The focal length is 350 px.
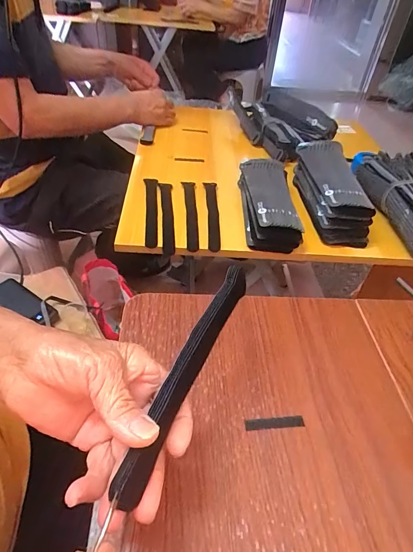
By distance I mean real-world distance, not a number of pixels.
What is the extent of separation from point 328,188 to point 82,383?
0.50m

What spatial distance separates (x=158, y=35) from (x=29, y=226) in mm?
2154

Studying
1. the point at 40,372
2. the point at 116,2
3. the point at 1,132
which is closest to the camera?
the point at 40,372

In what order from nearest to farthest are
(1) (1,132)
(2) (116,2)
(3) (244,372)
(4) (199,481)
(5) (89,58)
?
(4) (199,481) → (3) (244,372) → (1) (1,132) → (5) (89,58) → (2) (116,2)

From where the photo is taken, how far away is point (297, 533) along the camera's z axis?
265mm

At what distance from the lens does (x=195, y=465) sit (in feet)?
0.94

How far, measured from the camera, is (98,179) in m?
0.77

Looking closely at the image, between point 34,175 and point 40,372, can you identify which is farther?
point 34,175

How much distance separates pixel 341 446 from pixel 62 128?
0.73 metres

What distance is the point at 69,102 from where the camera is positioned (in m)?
0.70

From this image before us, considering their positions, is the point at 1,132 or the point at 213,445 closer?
the point at 213,445

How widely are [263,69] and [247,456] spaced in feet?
7.94

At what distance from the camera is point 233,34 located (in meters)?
2.17

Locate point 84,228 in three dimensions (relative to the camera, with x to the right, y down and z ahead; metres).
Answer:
(-0.286, -0.110, 0.819)

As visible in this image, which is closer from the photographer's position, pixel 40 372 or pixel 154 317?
pixel 40 372

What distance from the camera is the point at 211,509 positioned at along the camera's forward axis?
271 mm

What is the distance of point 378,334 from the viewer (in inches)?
16.24

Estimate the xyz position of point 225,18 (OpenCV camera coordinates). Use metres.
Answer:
(0.122, -1.633, 2.228)

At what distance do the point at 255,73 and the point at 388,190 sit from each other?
1.99 m

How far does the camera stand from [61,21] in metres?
1.86

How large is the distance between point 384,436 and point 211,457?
0.16 metres

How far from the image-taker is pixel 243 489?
0.928 feet

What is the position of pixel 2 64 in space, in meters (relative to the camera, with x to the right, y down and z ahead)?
(-0.336, -0.348, 0.579)
